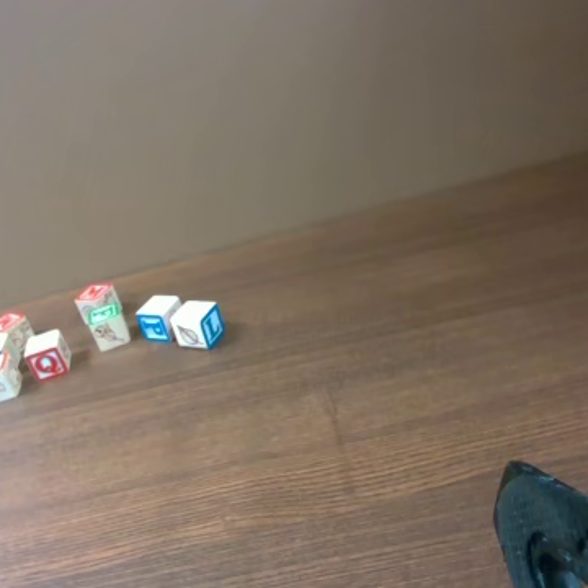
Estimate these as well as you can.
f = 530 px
Along the gripper's pointing direction, would the red-lettered cube seen at x=48, y=356 lie beyond a 20 cm advance? Yes
Along the gripper's pointing direction, would the white cube seen at x=198, y=320 lie beyond a 58 cm advance? No
